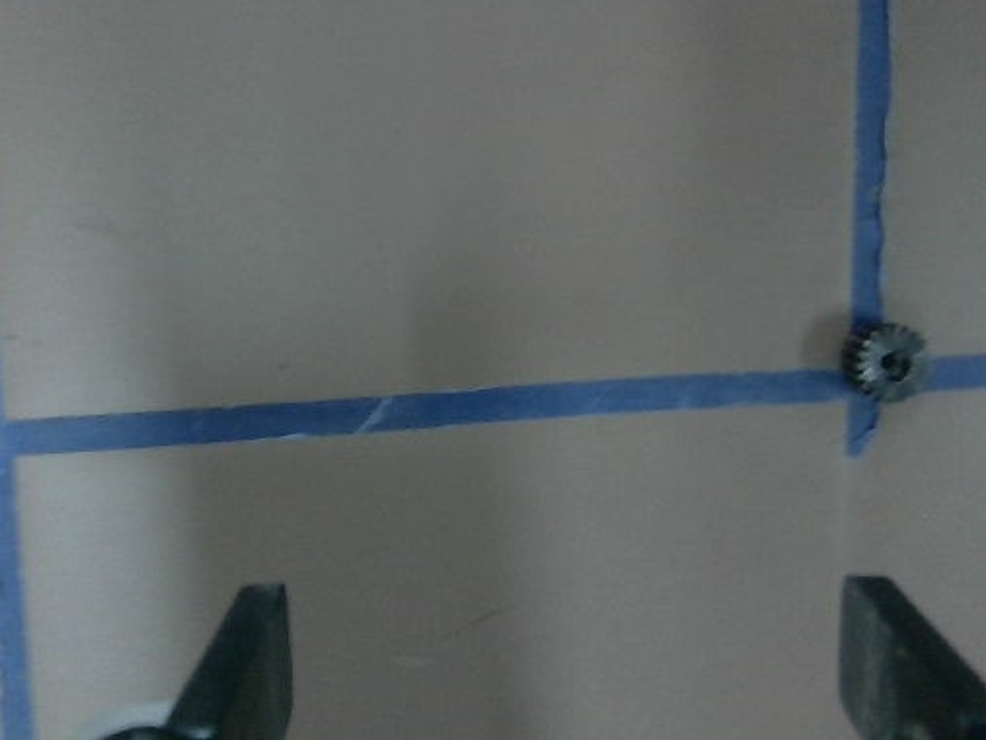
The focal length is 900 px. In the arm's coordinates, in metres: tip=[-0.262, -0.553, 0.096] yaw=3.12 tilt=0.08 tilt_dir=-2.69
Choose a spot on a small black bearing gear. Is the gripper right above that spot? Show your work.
Small black bearing gear: pixel (883, 355)
Going straight down, the gripper lands at: (509, 454)
Gap right in the picture ≈ 0.107 m
Gap up in the picture ≈ 0.025 m
Picture right, in the arm's axes = (cos(yaw), sin(yaw)) = (cos(3.12), sin(3.12)) = (-1.000, 0.022)
Picture up, in the arm's axes = (-sin(yaw), cos(yaw)) = (-0.022, -1.000)
Move = gap right × picture right + gap up × picture up = 0.107 × (-1.000, 0.022) + 0.025 × (-0.022, -1.000) = (-0.108, -0.023) m
Goal = tip + move = (-0.262, -0.553) + (-0.108, -0.023) = (-0.370, -0.576) m
Distance to move = √((-0.108)² + (-0.023)²) = 0.110 m
Lined up (within 0.02 m)? 0.110 ≥ 0.02, so no
